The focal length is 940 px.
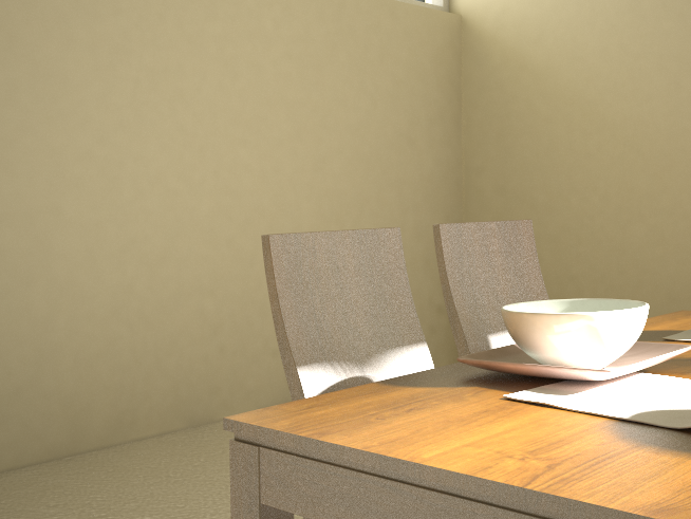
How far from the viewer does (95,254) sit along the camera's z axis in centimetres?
406

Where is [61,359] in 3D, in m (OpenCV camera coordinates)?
(-1.17, 0.41, 3.97)

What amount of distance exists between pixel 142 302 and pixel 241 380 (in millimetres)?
704

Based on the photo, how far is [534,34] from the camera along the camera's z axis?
546 cm

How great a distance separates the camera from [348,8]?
510 cm

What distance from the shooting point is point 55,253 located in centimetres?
393

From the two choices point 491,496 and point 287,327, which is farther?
point 287,327

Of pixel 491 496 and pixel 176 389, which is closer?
pixel 491 496

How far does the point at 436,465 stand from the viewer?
1.00 meters

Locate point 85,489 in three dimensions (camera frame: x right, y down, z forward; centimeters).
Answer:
(-96, 85, 356)

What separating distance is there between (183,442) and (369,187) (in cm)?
182

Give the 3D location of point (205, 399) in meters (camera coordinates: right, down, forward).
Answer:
(-0.66, 0.66, 4.51)

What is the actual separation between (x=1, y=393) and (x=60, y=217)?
740 millimetres

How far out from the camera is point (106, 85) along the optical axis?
13.3ft

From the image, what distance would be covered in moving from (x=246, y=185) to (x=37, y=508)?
73.6 inches

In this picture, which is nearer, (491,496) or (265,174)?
(491,496)

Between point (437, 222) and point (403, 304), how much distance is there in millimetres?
3992

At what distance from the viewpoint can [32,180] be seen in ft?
12.6

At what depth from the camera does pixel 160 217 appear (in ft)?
14.1

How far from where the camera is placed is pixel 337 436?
44.8 inches

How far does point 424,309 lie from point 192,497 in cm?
251

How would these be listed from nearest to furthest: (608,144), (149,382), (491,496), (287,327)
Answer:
(491,496) → (287,327) → (149,382) → (608,144)

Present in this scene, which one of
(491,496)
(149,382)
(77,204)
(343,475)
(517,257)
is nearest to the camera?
(491,496)
